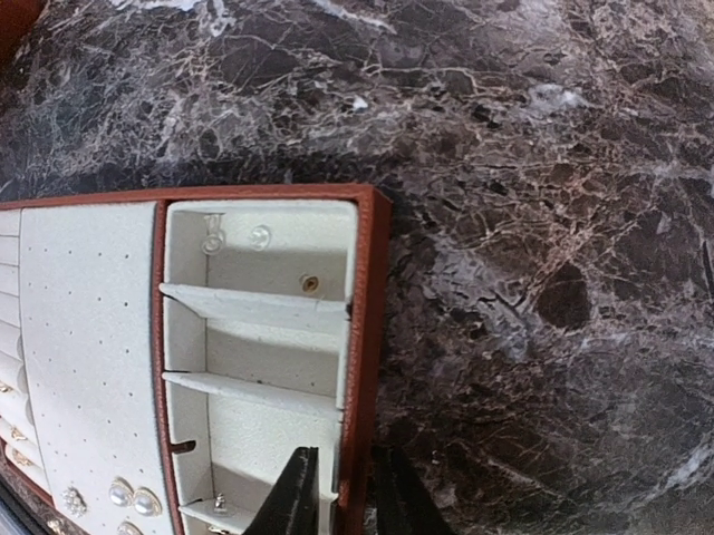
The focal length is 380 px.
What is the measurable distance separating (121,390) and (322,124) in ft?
0.343

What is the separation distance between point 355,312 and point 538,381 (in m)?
0.056

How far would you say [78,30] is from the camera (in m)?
0.143

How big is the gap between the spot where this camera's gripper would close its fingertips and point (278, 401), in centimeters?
2.5

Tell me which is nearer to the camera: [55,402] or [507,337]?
[507,337]

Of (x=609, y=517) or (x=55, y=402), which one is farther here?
(x=55, y=402)

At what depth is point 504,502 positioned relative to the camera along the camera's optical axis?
0.312 ft

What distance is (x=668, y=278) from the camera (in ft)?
0.264

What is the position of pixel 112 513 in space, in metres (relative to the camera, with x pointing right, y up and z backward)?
(-0.095, -0.099, -0.112)

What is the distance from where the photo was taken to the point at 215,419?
0.365 feet

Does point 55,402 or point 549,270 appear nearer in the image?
point 549,270

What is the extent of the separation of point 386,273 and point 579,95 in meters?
0.075

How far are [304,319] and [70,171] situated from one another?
139 millimetres

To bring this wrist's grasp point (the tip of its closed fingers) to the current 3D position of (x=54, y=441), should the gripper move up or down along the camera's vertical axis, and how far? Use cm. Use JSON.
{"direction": "down", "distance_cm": 2.4}

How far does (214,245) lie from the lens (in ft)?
0.356

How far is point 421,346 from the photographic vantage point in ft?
0.332

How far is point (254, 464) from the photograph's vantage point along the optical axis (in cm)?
10.8

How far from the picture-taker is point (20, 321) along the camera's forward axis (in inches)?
4.86

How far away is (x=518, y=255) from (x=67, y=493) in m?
0.205

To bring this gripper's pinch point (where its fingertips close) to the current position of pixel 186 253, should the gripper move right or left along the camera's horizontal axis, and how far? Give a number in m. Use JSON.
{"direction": "left", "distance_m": 0.046}

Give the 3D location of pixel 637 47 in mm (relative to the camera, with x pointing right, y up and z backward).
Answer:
(88, 67, -78)

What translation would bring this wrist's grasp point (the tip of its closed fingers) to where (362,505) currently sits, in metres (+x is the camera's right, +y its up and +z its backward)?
(0.004, -0.018, -0.004)

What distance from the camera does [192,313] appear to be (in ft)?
0.352

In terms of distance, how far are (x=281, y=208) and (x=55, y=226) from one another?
3.72 inches

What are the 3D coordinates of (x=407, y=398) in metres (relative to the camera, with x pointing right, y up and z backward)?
(0.017, -0.037, -0.103)
